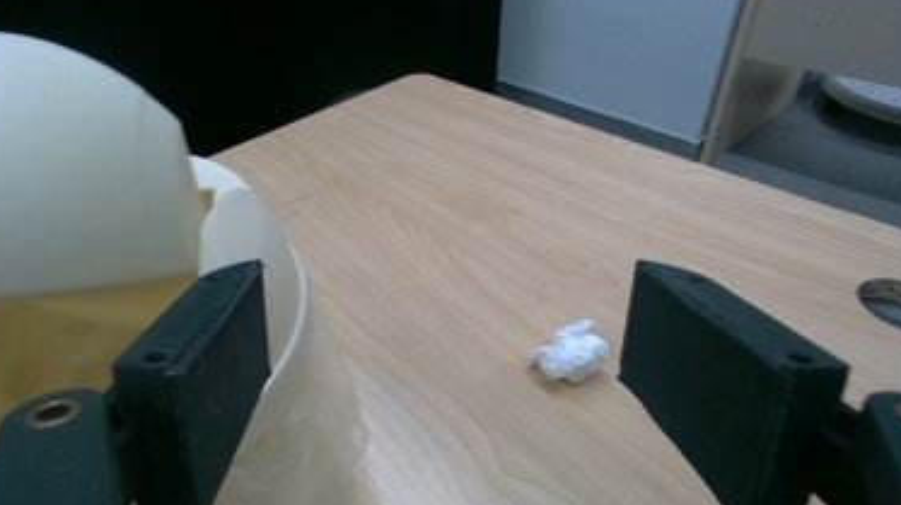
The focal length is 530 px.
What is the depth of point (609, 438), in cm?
27.6
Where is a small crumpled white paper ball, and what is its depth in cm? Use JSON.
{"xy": [571, 353], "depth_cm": 29.1}
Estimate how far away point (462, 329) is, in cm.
34.3
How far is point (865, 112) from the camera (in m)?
1.522
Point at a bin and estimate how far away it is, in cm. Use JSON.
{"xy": [252, 225], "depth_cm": 16.8}
